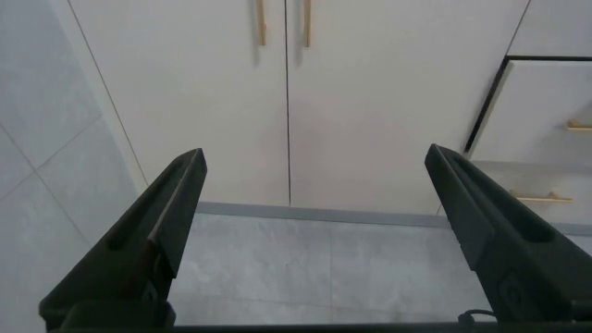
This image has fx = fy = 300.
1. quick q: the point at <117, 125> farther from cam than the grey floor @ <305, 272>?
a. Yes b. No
b
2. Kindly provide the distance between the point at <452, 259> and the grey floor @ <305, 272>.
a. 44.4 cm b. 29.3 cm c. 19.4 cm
a
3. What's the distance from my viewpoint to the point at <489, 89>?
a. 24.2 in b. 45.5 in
a
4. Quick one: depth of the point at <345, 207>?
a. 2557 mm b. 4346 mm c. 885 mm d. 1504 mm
c
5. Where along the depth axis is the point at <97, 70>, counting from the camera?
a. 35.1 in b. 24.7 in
b
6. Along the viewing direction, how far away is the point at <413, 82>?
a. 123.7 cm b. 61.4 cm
b
